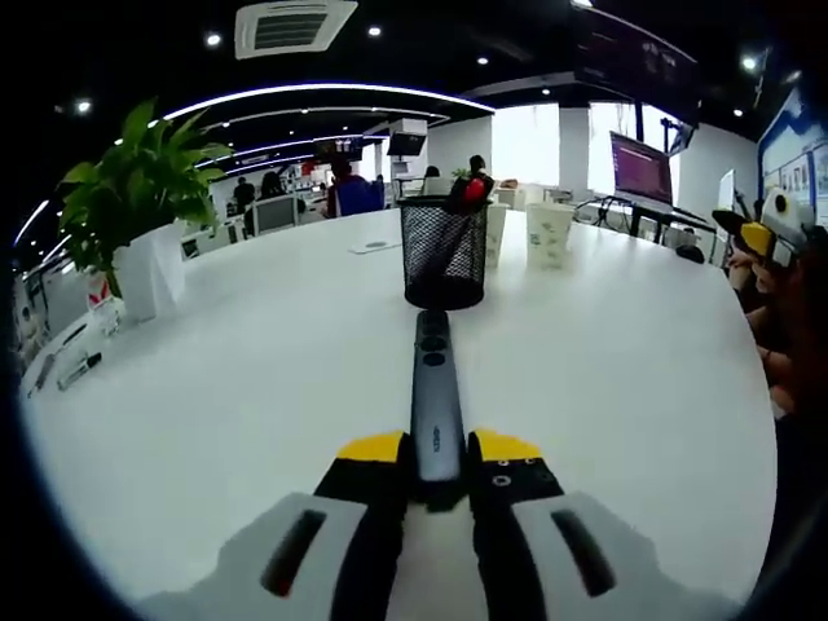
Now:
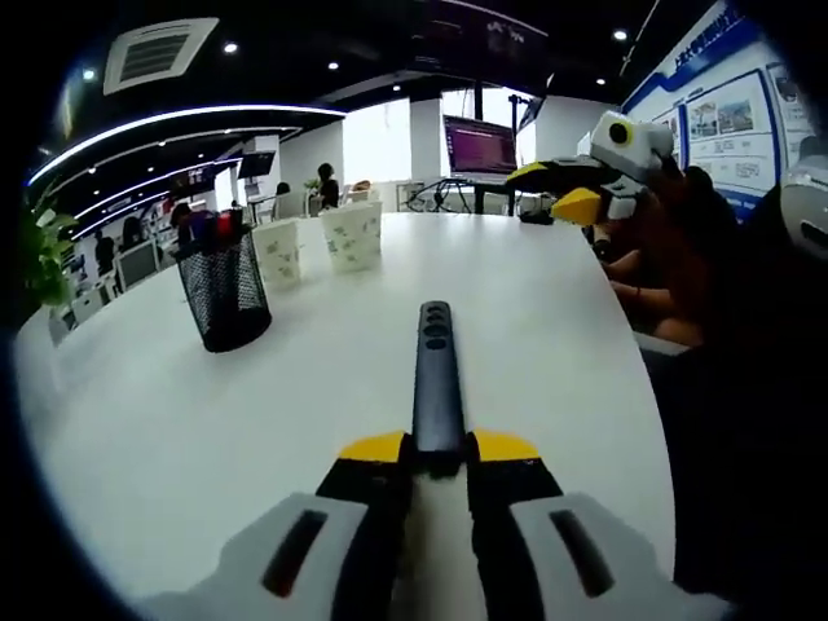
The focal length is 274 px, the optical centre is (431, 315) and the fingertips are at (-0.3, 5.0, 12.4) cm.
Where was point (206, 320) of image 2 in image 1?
[415, 274]
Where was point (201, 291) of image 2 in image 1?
[421, 246]
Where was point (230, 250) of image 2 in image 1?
[469, 216]
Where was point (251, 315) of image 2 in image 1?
[459, 283]
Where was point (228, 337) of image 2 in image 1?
[432, 297]
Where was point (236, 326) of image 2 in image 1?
[441, 289]
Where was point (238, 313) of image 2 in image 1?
[444, 278]
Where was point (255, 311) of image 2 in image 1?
[470, 279]
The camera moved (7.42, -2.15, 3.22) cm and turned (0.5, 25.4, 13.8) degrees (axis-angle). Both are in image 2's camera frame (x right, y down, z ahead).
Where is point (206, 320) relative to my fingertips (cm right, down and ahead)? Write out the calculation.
In image 1: (415, 274)
Lens distortion: too large to triangulate
Estimated depth ≈ 17.5 cm
Right of the camera ≈ -19.2 cm
Down from the camera ≈ 0.4 cm
Offset = (right, down, depth) − fingertips = (-19.2, 0.4, 17.5) − (-0.3, 5.0, 12.4) = (-18.9, -4.6, 5.1) cm
Is that point where the fingertips would close? no
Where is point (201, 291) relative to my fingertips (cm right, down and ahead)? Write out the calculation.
In image 1: (421, 246)
Lens distortion: too large to triangulate
Estimated depth ≈ 16.3 cm
Right of the camera ≈ -18.7 cm
Down from the camera ≈ -1.9 cm
Offset = (right, down, depth) − fingertips = (-18.7, -1.9, 16.3) − (-0.3, 5.0, 12.4) = (-18.4, -6.9, 3.9) cm
Is that point where the fingertips would close? no
